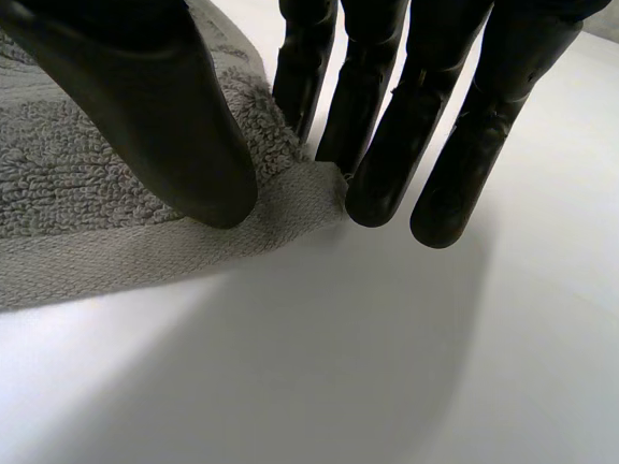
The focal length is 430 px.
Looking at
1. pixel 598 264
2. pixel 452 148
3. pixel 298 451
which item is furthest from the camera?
pixel 598 264

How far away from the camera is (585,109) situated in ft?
0.92

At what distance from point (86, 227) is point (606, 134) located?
28.5 cm

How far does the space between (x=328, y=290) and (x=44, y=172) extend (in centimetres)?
9.2

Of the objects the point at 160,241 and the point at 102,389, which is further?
the point at 160,241

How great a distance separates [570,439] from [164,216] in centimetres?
12.2

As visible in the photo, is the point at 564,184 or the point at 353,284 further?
the point at 564,184

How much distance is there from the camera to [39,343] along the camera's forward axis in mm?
94

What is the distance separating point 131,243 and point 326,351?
0.06 m

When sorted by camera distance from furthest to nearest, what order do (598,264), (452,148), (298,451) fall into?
(598,264), (452,148), (298,451)

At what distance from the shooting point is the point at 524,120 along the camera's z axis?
241 millimetres

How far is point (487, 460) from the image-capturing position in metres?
0.10

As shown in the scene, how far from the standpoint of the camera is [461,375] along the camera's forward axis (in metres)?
0.11

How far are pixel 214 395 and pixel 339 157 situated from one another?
0.266ft

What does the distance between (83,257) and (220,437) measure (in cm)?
6.2

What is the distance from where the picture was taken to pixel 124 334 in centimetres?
9.9

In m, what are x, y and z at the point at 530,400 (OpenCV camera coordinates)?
(0.057, 0.043, 0.108)

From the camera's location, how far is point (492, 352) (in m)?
0.12

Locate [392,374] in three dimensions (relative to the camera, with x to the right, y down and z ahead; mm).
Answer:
(21, 35, 105)

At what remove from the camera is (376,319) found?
4.57 inches

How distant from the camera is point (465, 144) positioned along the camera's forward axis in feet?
0.36

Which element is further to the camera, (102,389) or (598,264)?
(598,264)

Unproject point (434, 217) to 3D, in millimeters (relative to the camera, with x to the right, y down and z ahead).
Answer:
(33, -4, 112)
